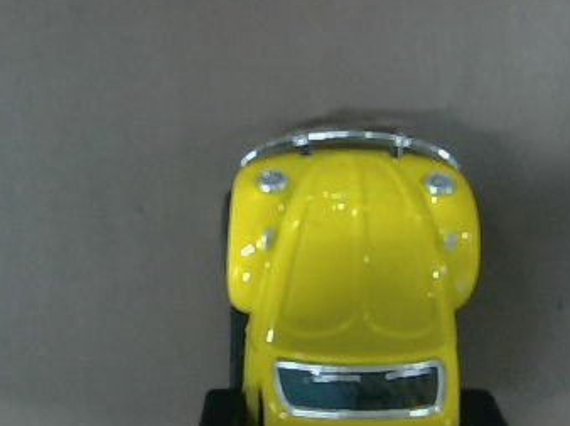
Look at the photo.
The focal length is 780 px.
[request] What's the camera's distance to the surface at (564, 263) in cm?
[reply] 17.4
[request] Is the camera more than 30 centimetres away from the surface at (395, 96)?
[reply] no
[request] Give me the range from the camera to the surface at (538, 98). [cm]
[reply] 16.5
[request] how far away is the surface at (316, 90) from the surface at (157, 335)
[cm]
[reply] 6.4
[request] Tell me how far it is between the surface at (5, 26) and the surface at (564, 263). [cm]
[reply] 13.0
